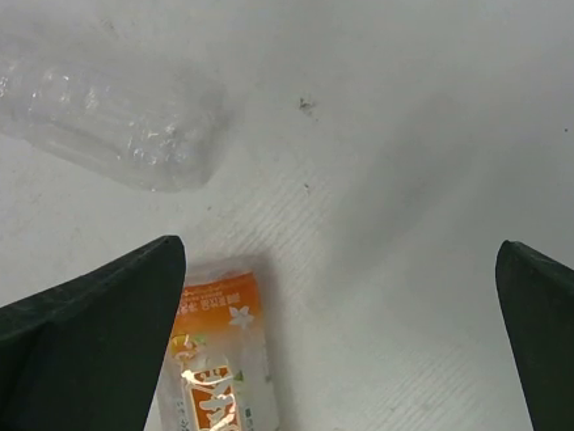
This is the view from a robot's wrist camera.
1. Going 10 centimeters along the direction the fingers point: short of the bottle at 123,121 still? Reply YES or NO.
YES.
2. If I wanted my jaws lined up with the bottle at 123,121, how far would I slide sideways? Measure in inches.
6 inches to the left.
